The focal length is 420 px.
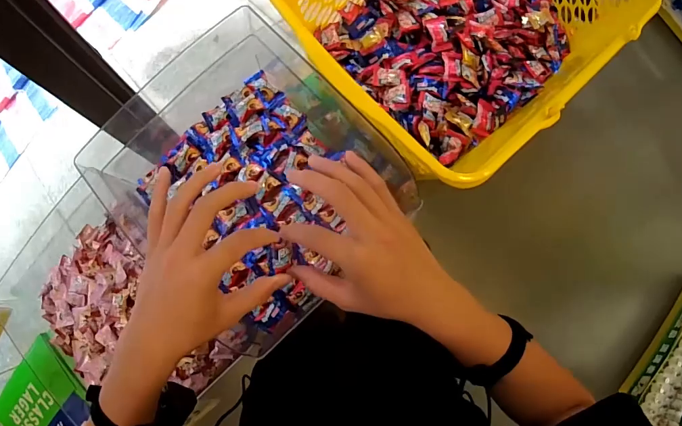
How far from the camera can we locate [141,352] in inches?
11.23

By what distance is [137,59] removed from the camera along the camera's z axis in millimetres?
1639

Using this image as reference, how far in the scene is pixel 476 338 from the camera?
33.8 centimetres

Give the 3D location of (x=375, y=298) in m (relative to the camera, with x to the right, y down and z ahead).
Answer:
(0.027, 0.067, 0.321)

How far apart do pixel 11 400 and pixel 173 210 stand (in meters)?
0.640

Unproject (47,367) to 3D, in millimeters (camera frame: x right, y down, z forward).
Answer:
(-491, 250, 527)

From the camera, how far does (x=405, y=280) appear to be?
31.7 cm

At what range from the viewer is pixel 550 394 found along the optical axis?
0.353 m

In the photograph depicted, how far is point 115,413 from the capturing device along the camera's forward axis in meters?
0.289

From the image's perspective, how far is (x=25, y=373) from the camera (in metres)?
0.543

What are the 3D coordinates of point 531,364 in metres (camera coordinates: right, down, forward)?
(0.187, 0.149, 0.358)

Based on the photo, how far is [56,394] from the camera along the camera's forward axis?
20.80 inches

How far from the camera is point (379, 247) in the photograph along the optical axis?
12.29 inches
